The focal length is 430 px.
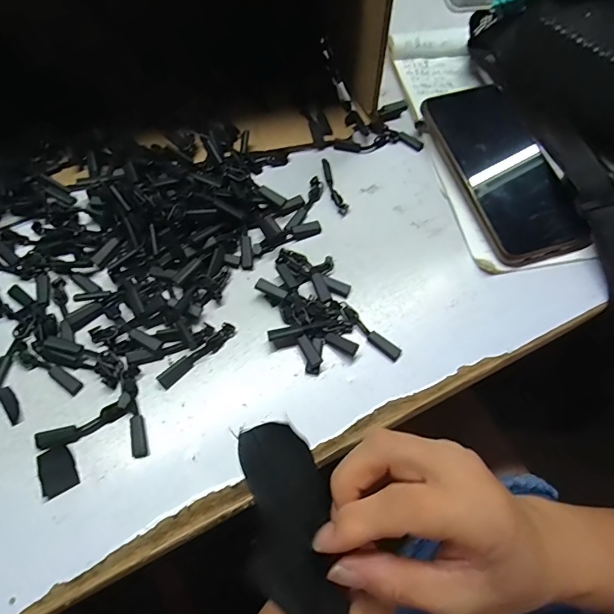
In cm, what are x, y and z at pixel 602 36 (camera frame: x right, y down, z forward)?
(22.1, -20.3, 32.0)

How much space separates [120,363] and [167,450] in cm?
6.5

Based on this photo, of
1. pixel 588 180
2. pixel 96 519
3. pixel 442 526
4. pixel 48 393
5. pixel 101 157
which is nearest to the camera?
pixel 442 526

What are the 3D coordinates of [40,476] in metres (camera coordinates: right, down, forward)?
(-0.155, 0.099, 0.249)

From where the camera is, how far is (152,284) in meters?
0.307

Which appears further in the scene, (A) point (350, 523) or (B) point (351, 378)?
(B) point (351, 378)

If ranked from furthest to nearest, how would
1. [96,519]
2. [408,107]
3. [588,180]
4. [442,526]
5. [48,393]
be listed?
[408,107], [588,180], [48,393], [96,519], [442,526]

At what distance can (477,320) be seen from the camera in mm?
299

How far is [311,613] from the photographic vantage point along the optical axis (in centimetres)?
18.9

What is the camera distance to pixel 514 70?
14.43 inches

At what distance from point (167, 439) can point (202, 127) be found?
26.0 centimetres

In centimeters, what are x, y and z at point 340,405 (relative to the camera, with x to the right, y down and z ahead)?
(2.1, 6.2, 27.1)

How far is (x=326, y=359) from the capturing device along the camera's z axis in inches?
11.32

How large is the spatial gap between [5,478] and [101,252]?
6.15 inches

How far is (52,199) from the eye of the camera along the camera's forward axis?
13.21 inches

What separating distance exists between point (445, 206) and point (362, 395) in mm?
172

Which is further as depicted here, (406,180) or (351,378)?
(406,180)

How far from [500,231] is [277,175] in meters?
0.184

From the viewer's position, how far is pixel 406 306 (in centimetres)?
30.4

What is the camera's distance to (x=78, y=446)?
0.842 ft

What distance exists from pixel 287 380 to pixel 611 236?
0.844 feet

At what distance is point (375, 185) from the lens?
35.6cm

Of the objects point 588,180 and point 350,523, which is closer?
point 350,523
